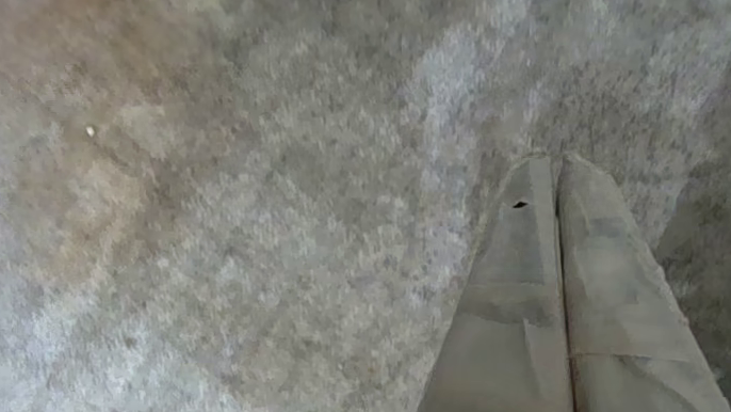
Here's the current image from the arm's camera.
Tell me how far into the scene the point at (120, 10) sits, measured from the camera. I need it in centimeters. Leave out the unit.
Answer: 51.7
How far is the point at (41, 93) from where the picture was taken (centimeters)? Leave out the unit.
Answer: 54.3
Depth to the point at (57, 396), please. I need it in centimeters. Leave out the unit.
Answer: 59.9
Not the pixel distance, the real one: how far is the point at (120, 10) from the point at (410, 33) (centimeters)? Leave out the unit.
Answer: 20.3
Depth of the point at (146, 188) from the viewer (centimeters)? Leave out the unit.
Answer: 54.3
